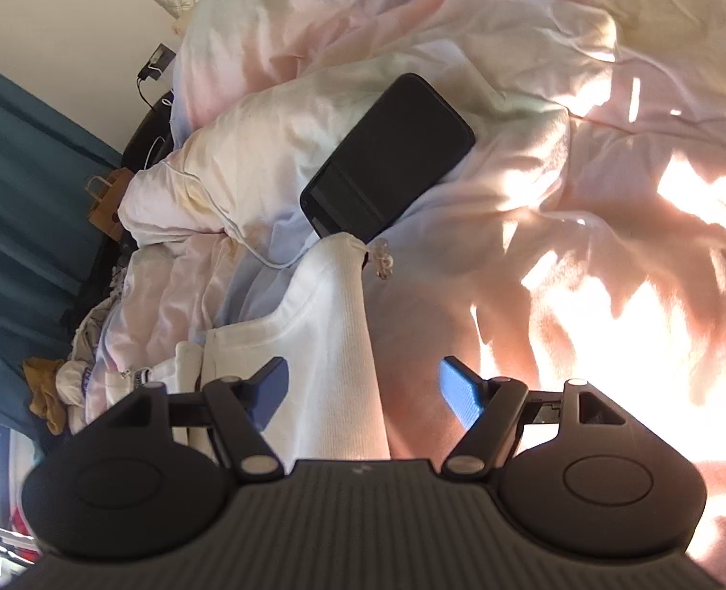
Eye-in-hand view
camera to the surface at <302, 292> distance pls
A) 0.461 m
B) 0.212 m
B)
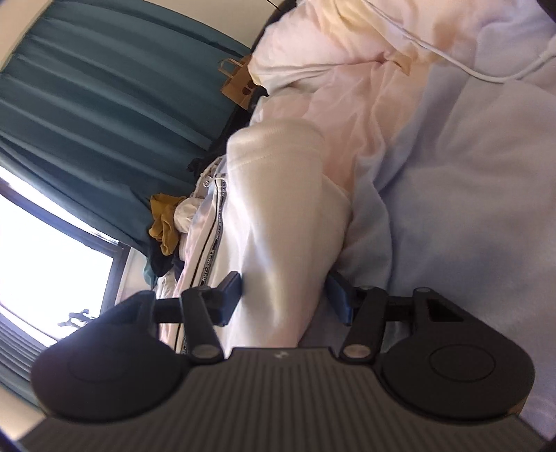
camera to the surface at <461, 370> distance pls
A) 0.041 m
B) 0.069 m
A)
